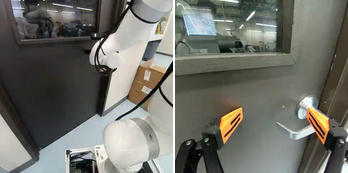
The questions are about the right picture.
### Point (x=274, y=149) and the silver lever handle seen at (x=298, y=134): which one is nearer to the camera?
the silver lever handle seen at (x=298, y=134)

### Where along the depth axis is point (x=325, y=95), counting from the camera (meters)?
about 0.255 m

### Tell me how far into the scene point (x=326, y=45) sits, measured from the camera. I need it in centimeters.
about 19.7 cm

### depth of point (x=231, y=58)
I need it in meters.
about 0.135 m

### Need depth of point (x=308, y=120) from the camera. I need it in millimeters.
about 163 mm

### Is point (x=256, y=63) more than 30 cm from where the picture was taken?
no

